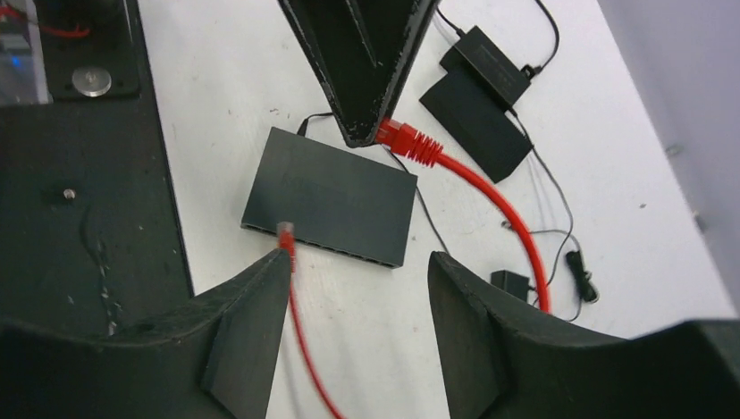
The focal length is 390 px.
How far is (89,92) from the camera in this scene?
0.341m

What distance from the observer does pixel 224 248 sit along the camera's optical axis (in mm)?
352

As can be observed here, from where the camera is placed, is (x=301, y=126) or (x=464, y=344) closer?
(x=464, y=344)

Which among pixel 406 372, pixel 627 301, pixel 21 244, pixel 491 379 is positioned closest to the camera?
pixel 491 379

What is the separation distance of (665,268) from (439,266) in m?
0.576

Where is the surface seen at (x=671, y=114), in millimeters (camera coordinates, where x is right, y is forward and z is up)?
(492, 629, 154)

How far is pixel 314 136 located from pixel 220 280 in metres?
0.173

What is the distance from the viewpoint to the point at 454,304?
10.4cm

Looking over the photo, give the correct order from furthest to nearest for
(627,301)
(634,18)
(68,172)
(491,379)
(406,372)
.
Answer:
(634,18) → (627,301) → (406,372) → (68,172) → (491,379)

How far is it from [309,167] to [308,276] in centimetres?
10.5

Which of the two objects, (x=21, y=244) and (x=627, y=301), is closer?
(x=21, y=244)

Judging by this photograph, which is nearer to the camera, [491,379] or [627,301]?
[491,379]

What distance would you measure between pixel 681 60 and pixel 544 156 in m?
0.315

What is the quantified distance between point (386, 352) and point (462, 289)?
0.302 metres

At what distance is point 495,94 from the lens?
0.476 meters

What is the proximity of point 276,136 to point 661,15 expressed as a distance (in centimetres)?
65.4

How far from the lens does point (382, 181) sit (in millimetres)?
397

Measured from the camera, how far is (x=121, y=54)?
36.1 centimetres

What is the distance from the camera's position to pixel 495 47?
0.490 meters

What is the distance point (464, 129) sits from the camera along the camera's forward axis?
45.5 cm

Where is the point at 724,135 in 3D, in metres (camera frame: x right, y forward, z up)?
(0.526, 0.573, 0.110)

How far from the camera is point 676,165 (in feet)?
2.059

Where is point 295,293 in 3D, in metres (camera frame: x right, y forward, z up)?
(-0.070, 0.363, -0.079)
